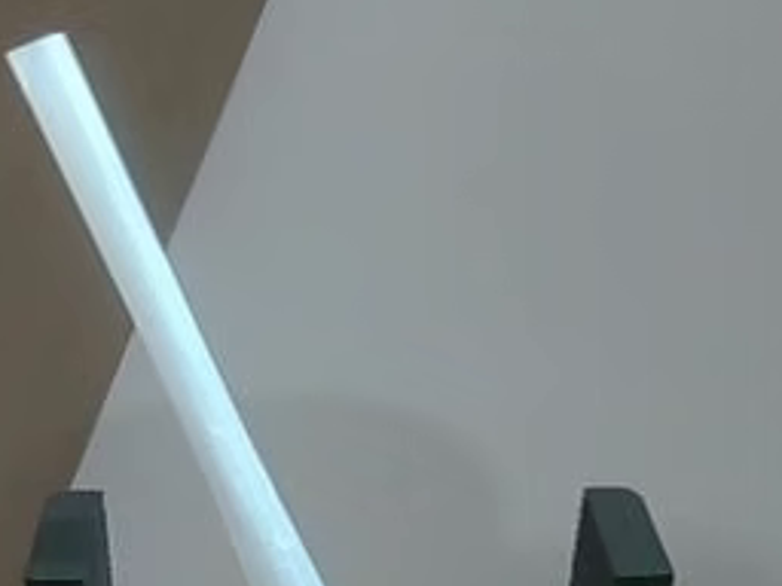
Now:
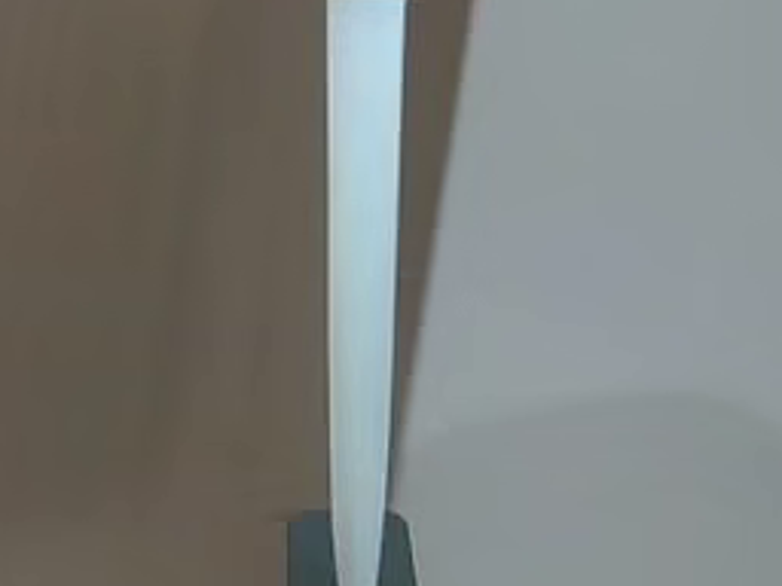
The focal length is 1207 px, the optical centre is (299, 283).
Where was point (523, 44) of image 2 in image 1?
[371, 35]
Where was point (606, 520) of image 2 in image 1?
[363, 522]
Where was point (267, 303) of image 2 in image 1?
[62, 239]
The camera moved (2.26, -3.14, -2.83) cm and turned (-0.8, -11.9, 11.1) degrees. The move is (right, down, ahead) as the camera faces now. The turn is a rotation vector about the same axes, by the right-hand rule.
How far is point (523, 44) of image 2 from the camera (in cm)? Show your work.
Match in image 1: (371, 35)
Lens distortion: small
Corrected for the turn = (371, 35) rotated by (0.8, 11.9, -11.1) degrees = (575, -25)
Parallax in y = -25 - 44 = -69 px
Pixels from centre = -25 - 283 = -308 px
Depth = (focal length · move down - pixels from centre · move ahead) / parallax = (1207 · (-3.14) - (-308) · (-2.83)) / (-69) = (-3789.98 - 871.64) / (-69) = -4661.62 / (-69) = 67.6 cm
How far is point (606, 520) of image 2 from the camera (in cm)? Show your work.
Match in image 1: (363, 522)
Lens distortion: small
Corrected for the turn = (363, 522) rotated by (0.8, 11.9, -11.1) degrees = (664, 471)
Parallax in x = 664 - 606 = 58 px
Pixels from centre = 664 - 299 = 365 px
Depth = (focal length · move right - pixels from centre · move ahead) / parallax = (1207 · 2.26 - 365 · (-2.83)) / 58 = (2727.82 - (-1032.95)) / 58 = 3760.77 / 58 = 64.8 cm
